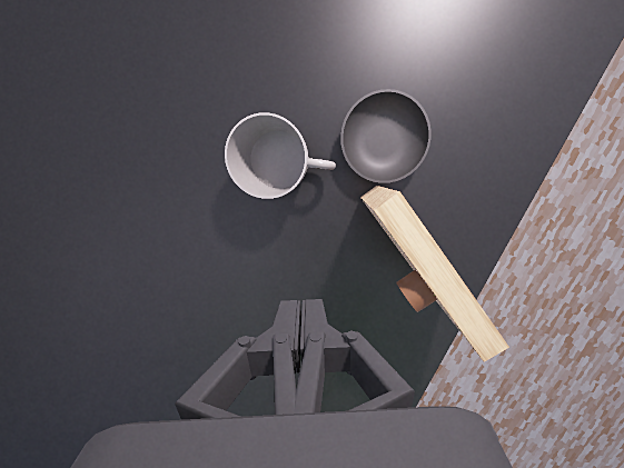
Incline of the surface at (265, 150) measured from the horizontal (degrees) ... 0
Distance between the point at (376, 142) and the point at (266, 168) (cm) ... 15.7
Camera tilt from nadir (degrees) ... 12
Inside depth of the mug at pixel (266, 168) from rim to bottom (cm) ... 7.3
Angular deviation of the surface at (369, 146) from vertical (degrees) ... 90
